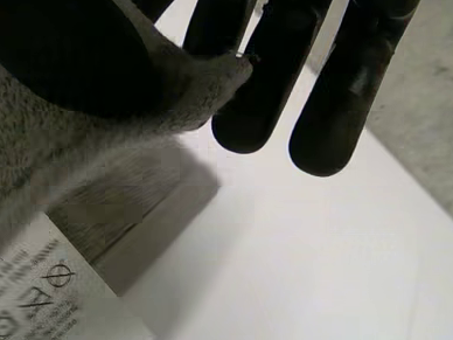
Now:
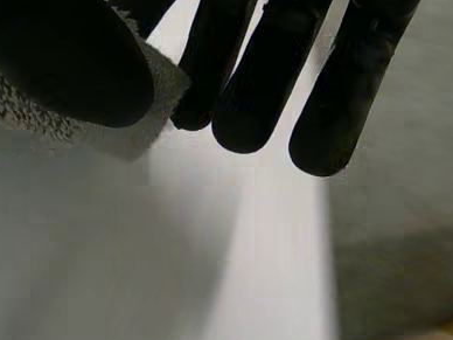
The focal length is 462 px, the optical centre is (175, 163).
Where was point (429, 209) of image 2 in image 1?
out of view
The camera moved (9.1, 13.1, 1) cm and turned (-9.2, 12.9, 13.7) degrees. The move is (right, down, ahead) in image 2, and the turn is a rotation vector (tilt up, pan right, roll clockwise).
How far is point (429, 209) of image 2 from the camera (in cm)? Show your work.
Match in image 1: out of view, so can't triangulate
Estimated depth ≈ 72.6 cm
